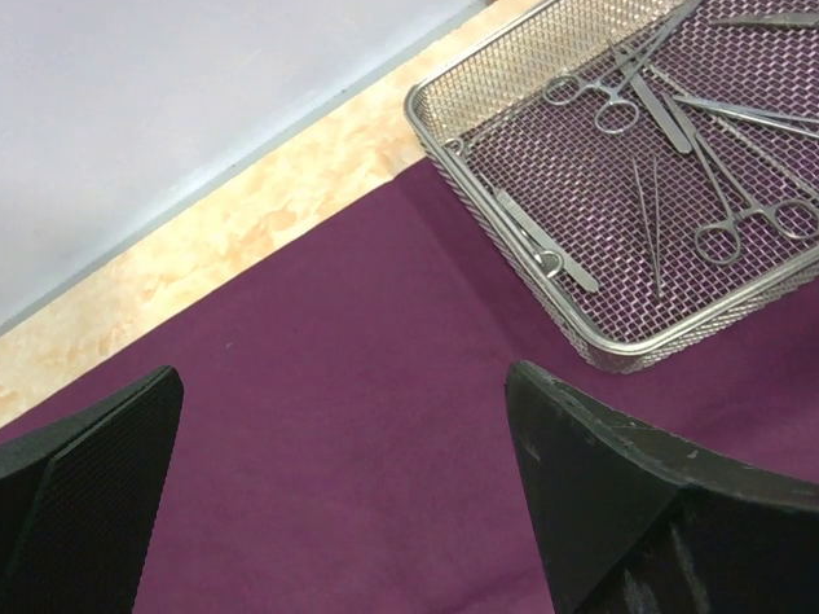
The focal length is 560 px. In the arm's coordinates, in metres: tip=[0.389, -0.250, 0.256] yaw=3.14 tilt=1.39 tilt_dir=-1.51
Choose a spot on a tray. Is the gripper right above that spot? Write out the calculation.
Tray: at (537, 153)
Going straight down, the gripper lands at: (481, 509)
Error right in the picture ≈ 0.075 m
Error up in the picture ≈ 0.251 m
Picture right, in the arm's axes = (cos(yaw), sin(yaw)) = (cos(3.14), sin(3.14)) = (-1.000, 0.002)
Picture up, in the arm's axes = (-sin(yaw), cos(yaw)) = (-0.002, -1.000)
Move = error right * picture right + error up * picture up = 0.075 * (-1.000, 0.002) + 0.251 * (-0.002, -1.000) = (-0.076, -0.251) m
Target = tip + move = (0.389, -0.250) + (-0.076, -0.251) = (0.313, -0.501) m
Length of the move = sqrt((-0.076)^2 + (-0.251)^2) = 0.262 m
Lined up (within 0.02 m)? 0.262 >= 0.02, so no
